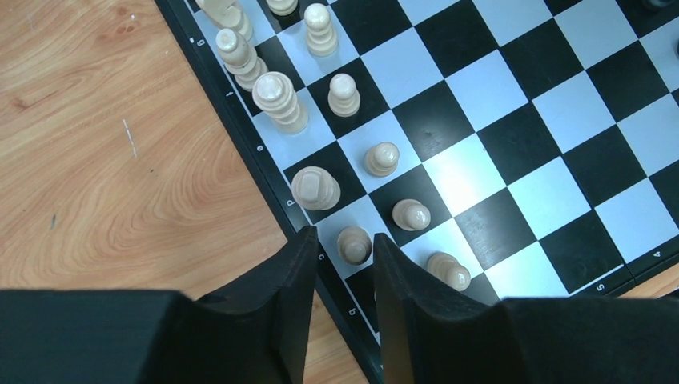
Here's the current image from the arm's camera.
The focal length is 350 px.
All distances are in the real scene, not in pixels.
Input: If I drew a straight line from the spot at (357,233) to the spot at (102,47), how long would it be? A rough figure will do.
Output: They're about 0.18 m apart.
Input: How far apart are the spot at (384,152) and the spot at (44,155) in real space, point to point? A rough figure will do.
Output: 0.19 m
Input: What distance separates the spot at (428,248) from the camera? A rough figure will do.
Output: About 0.17 m from the camera.
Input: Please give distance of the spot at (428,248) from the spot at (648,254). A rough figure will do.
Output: About 0.11 m.
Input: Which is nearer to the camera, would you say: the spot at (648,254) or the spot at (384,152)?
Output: The spot at (384,152) is closer.
